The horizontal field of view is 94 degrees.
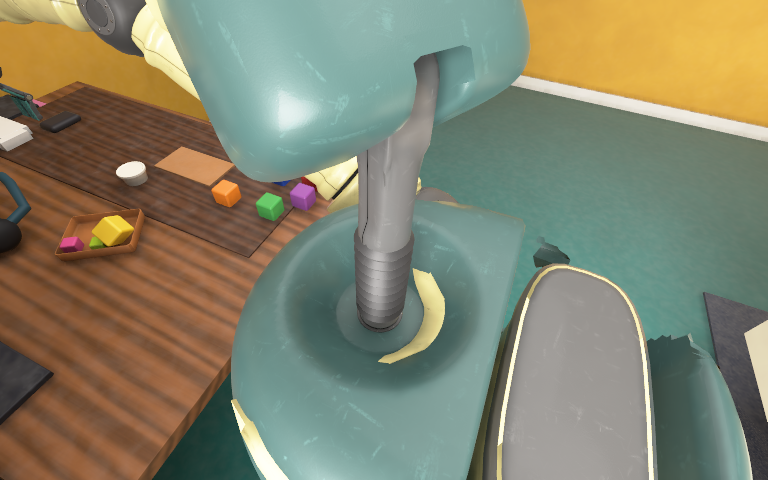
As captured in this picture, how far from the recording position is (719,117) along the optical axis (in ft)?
10.019

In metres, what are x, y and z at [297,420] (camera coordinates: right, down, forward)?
(-0.058, 0.122, 0.240)

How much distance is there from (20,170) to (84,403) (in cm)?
104.1

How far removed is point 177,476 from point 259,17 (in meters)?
1.703

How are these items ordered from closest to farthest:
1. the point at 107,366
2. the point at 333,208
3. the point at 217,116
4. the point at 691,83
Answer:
the point at 217,116 → the point at 333,208 → the point at 107,366 → the point at 691,83

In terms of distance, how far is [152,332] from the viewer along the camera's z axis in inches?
35.97

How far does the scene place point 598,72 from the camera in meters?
3.201

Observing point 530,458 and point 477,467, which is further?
point 477,467

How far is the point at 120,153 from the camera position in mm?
1382

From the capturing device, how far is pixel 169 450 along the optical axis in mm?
774

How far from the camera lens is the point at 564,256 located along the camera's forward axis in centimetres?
41.8

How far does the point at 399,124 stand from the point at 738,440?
322 millimetres

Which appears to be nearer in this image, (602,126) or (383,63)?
(383,63)

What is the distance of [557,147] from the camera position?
9.363 feet

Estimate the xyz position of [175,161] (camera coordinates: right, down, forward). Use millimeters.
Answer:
(-790, -297, 1350)

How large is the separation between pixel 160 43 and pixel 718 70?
3.985 meters

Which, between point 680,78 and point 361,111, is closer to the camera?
point 361,111

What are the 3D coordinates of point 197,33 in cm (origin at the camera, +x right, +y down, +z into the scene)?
(-6.7, -7.4, 12.8)

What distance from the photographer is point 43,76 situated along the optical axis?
5.624 feet

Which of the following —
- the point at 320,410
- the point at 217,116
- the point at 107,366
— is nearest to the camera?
the point at 217,116

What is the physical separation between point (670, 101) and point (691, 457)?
12.869 feet

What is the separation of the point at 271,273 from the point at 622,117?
3.831 metres

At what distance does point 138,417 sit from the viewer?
783mm
